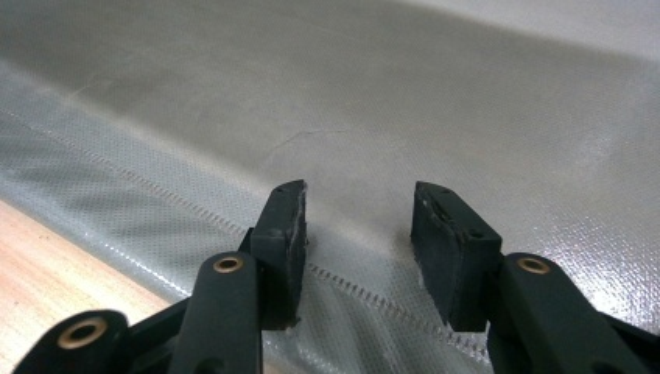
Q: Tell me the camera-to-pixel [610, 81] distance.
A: 14.9 cm
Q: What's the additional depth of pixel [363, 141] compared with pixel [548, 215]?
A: 2.8 cm
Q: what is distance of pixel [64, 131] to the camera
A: 14.3 cm
